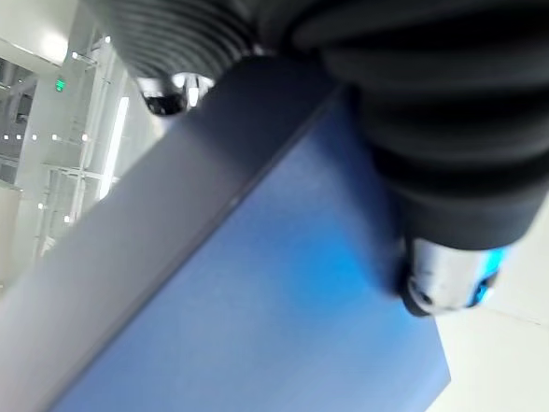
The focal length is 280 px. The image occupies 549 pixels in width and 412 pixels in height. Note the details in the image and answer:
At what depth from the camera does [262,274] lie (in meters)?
0.064

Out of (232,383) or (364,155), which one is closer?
(364,155)

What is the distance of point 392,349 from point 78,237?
0.372 ft

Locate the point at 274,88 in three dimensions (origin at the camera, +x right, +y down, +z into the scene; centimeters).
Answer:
(0.0, -2.6, 6.3)

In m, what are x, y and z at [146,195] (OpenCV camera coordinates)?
(-0.030, -0.002, 0.067)

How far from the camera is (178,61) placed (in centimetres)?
6.9

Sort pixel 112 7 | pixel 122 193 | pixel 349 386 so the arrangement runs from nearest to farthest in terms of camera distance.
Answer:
1. pixel 112 7
2. pixel 122 193
3. pixel 349 386

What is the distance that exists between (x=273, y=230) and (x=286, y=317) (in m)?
0.028

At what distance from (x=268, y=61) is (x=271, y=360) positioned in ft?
0.260

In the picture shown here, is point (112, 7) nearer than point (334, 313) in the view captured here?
Yes

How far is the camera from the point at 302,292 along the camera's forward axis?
0.236 feet

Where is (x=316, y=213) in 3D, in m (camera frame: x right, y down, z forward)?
(0.010, 0.002, 0.065)

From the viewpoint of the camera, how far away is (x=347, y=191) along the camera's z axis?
0.218 feet

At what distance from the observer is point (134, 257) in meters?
0.063

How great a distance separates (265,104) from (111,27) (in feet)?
0.137

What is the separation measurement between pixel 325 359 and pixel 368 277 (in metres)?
0.033

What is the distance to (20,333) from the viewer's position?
6.9 cm

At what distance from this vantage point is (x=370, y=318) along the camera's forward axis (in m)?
0.090

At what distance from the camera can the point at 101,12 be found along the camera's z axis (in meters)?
0.060

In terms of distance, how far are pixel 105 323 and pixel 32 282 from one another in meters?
0.031

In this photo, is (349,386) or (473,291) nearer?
(473,291)

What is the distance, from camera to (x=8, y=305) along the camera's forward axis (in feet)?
0.252

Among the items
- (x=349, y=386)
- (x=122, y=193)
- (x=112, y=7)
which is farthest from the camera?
(x=349, y=386)
